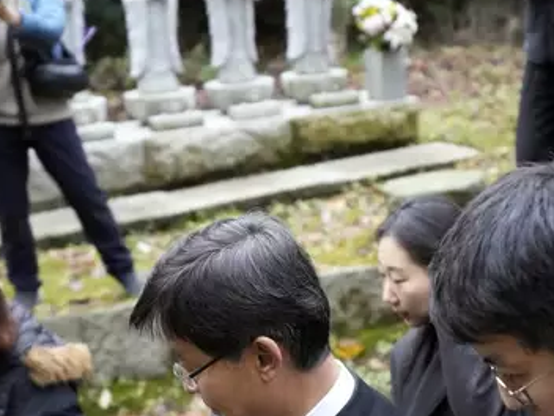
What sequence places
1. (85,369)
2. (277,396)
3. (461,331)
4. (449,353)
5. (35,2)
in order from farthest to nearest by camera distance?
(35,2)
(85,369)
(449,353)
(277,396)
(461,331)

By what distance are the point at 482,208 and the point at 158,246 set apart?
14.8 ft

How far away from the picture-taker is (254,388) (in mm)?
1599

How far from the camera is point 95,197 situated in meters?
4.56

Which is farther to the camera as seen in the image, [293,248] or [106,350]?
[106,350]

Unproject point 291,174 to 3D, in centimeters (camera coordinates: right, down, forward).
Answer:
(10, -23, 663)

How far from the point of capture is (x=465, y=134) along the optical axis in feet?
27.0

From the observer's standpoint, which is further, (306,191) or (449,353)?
(306,191)

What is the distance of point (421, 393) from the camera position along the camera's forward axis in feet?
7.83

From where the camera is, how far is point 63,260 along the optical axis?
5556mm

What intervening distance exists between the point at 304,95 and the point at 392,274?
16.2 ft

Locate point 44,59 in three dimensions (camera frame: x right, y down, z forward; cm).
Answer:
(-105, -67, 443)

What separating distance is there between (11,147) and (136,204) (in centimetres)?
166

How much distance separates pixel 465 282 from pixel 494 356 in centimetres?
11

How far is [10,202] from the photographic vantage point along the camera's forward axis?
4540 millimetres

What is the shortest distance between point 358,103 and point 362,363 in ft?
9.02

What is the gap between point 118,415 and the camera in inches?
181

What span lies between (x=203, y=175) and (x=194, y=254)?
4.98 m

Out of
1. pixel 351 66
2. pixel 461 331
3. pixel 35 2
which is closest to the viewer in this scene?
pixel 461 331

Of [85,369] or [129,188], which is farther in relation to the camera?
[129,188]

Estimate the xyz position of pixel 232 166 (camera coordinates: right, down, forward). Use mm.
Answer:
(-304, -281, 6652)

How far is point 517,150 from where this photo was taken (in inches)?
190

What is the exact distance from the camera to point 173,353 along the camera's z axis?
167cm
